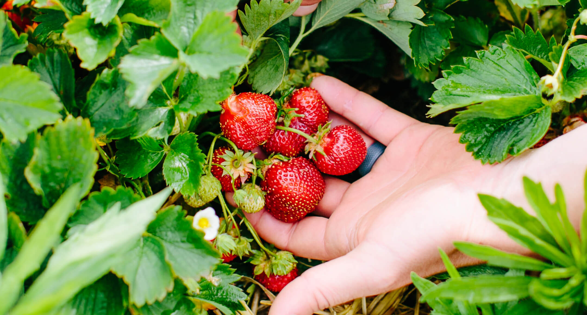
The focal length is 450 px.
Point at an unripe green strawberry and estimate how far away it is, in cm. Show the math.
Pixel: (205, 191)
Edge pixels: (190, 205), (217, 179)
Span in the image = √((217 − 190)² + (205 − 179)²) = 37 px
Physical span ≈ 1.9 cm
Distance = focal length × physical span ÷ span in the image = 450 × 1.9 ÷ 37 = 23.1 cm
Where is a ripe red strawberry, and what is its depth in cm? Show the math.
Pixel: (292, 189)
Edge pixels: (275, 217), (309, 160)
Span in the image = √((309 − 275)² + (217 − 160)²) = 66 px
Physical span ≈ 3.7 cm
Distance = focal length × physical span ÷ span in the image = 450 × 3.7 ÷ 66 = 25.2 cm
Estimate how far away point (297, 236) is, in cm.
26.3
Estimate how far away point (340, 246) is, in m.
0.241
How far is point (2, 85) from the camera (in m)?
0.156
